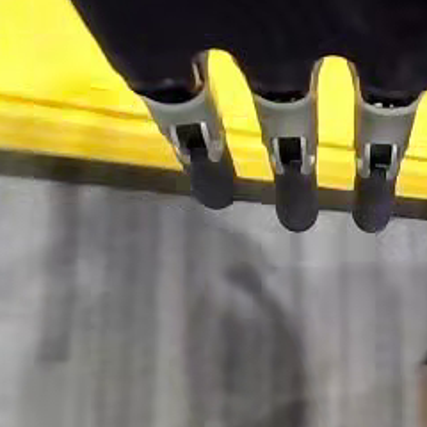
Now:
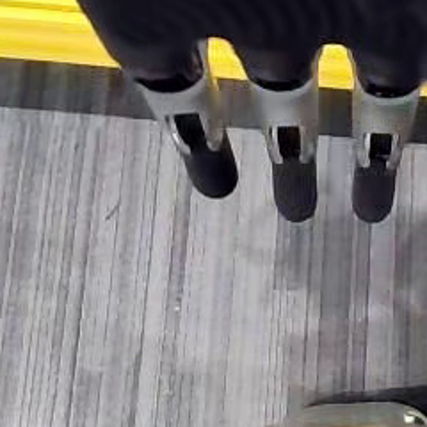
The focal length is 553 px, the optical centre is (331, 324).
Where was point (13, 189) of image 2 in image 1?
out of view
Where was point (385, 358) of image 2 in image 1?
out of view
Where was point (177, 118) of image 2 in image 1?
on the gripper
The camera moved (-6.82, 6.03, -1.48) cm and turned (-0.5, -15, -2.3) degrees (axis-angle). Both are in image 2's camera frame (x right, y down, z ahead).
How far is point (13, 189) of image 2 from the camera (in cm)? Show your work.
In image 1: out of view, so can't triangulate
Depth ≈ 58.5 cm
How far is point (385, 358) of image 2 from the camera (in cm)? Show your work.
In image 1: out of view, so can't triangulate
Depth ≈ 58.5 cm
